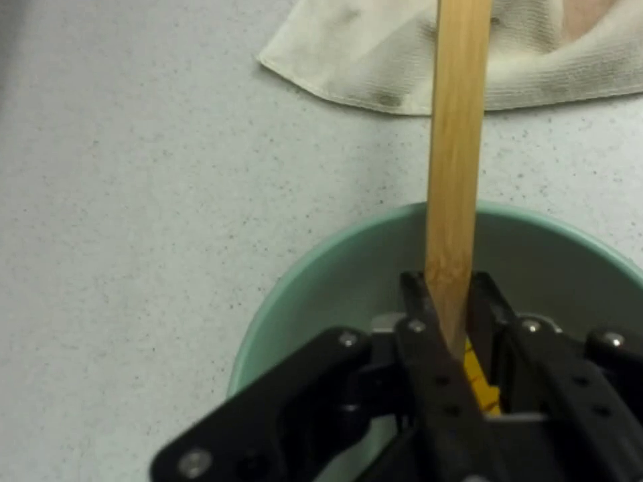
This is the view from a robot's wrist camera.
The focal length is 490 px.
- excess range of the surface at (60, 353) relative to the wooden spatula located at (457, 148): 18.9 centimetres
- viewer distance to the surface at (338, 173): 28.3 centimetres
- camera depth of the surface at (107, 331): 32.9 centimetres
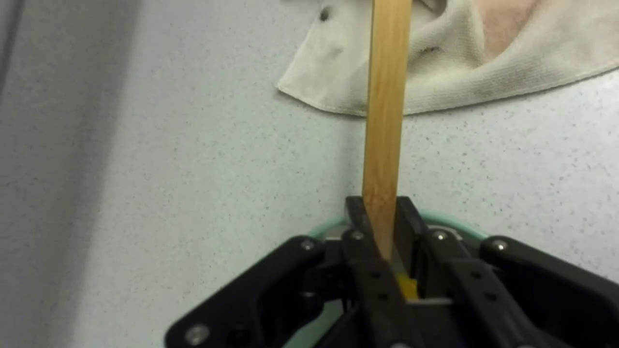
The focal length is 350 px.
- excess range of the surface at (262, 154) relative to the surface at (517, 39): 9.9 centimetres
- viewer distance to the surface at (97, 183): 42.7 centimetres
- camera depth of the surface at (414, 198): 26.7 centimetres
